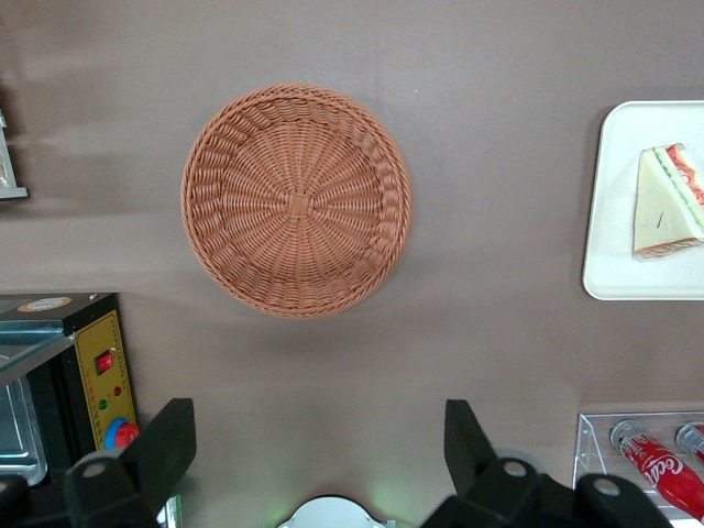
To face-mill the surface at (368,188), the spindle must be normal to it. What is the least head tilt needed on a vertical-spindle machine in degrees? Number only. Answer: 5
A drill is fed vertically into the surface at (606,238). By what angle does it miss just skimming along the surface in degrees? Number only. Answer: 90
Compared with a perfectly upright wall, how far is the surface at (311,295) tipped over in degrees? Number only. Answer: 42
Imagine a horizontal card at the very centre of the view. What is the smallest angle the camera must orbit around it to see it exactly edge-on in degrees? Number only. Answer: 77
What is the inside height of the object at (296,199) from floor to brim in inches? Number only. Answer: 1.7
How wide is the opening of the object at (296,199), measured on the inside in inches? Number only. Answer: 10.8
